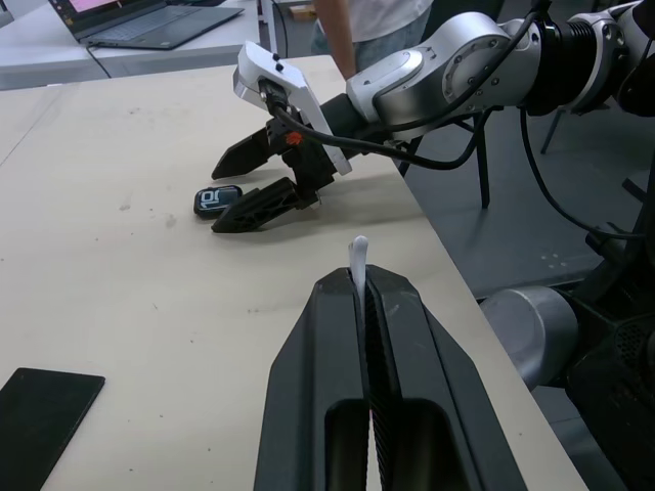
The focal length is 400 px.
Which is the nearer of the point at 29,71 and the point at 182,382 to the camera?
the point at 182,382

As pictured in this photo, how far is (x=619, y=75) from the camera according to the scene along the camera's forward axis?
275 mm

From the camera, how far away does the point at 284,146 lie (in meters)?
0.308

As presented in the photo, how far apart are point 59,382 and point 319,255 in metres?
0.174

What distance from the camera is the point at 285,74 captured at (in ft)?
0.894

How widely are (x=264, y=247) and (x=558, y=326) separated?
0.261m

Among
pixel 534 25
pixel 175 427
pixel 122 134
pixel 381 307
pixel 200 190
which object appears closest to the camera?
pixel 381 307

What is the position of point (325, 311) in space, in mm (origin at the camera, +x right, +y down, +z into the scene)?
(0, 12, 72)

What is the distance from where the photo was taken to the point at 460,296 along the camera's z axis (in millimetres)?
264

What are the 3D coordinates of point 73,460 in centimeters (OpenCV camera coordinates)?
(-12.3, 10.5, 19.5)

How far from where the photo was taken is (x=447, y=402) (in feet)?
0.199

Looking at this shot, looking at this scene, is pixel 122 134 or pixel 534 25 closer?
pixel 534 25

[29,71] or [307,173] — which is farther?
[29,71]

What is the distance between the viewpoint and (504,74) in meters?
0.280

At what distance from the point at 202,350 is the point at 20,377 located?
0.334ft

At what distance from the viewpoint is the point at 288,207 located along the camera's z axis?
31.6cm

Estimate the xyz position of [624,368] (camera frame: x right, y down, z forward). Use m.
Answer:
(0.212, 0.088, 0.284)

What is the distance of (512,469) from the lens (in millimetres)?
55

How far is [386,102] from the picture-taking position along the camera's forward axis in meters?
0.291

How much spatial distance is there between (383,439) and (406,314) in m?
0.022

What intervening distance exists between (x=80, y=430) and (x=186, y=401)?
54 millimetres

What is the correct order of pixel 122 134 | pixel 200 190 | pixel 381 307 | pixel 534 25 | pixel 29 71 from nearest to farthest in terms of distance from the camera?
pixel 381 307
pixel 534 25
pixel 200 190
pixel 122 134
pixel 29 71

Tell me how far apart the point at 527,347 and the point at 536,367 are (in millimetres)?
18
